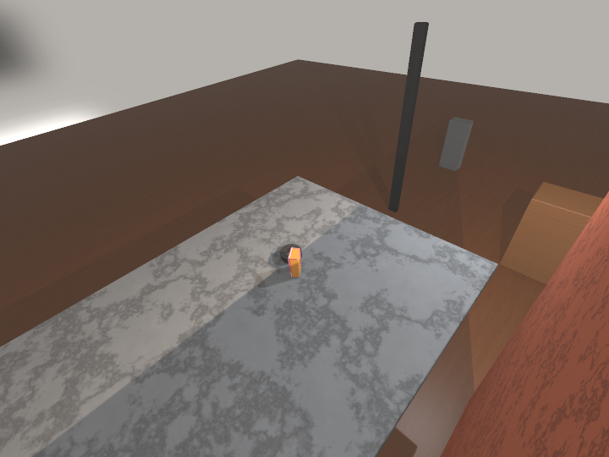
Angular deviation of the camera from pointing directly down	50 deg
